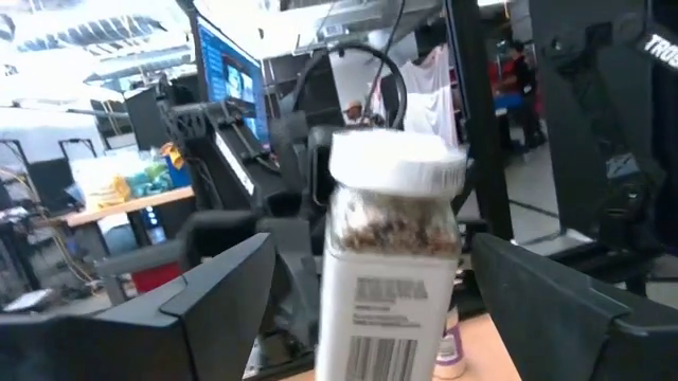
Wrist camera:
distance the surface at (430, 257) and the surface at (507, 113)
Estimated: 476.5 cm.
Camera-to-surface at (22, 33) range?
Depth: 353.5 cm.
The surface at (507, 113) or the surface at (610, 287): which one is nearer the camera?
The surface at (610, 287), I think.
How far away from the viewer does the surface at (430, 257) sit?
The depth is 11.8 cm.
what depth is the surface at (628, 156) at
Roughly 53.8 cm.
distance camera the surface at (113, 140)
453.3 cm or so.
